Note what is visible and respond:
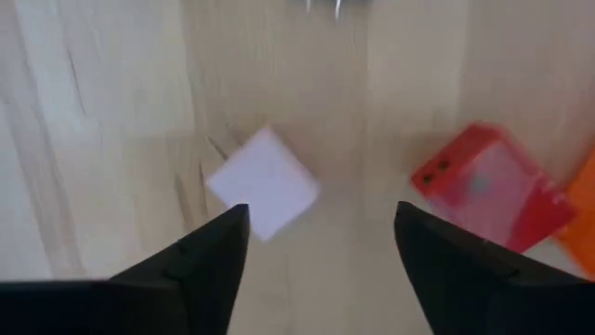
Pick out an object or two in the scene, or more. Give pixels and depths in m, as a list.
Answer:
- red block (483, 186): 0.133 m
- white block (265, 181): 0.151 m

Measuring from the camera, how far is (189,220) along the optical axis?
18.0cm

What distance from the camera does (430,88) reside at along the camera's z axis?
0.484 feet

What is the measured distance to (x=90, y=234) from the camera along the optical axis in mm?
191

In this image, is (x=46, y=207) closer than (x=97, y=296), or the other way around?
(x=97, y=296)

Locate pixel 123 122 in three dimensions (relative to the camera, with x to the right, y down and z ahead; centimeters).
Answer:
(-9.7, -2.5, 16.8)

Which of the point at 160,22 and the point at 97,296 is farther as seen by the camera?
the point at 160,22

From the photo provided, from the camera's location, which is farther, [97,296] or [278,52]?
[278,52]

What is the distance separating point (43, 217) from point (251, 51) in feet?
0.559

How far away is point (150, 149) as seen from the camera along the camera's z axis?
171mm

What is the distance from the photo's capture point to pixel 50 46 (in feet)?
0.529

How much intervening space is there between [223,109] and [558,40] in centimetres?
16.2

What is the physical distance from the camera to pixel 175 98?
0.162 m

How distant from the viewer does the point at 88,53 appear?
16.0cm

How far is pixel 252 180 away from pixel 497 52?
0.132 metres

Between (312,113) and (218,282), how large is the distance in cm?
10.2

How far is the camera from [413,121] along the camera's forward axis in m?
0.153

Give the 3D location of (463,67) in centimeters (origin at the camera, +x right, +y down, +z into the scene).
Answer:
(8.0, -4.7, 14.4)
